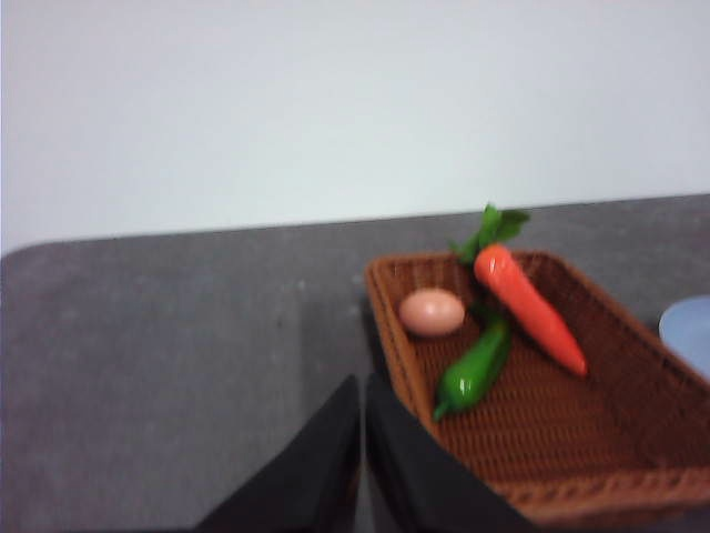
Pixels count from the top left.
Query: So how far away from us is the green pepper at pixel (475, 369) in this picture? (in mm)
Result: Estimated at 365 mm.
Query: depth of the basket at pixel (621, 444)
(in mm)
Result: 342 mm.
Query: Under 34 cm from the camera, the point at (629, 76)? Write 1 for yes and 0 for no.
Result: 0
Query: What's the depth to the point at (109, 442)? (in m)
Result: Close to 0.357 m.
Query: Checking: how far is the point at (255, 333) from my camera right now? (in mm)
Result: About 484 mm from the camera.
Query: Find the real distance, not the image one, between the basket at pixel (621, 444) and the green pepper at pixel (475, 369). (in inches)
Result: About 4.2 in, straight-line.
